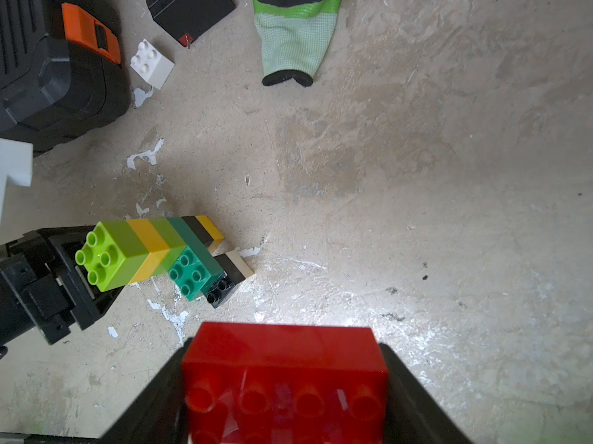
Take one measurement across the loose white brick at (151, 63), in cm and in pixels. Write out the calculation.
True size ≈ 3.3 cm
Opposite edges: (140, 77), (161, 53)
Size in the image = √((161 − 140)² + (77 − 53)²) = 32 px
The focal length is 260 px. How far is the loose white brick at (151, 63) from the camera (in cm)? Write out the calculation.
Depth = focal length × true size ÷ size in the image = 260 × 3.3 ÷ 32 = 26.8 cm
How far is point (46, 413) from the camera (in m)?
0.375
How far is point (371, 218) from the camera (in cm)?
22.3
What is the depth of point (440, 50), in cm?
20.4
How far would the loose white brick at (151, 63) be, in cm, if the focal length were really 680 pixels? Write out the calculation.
Depth = focal length × true size ÷ size in the image = 680 × 3.3 ÷ 32 = 70.1 cm
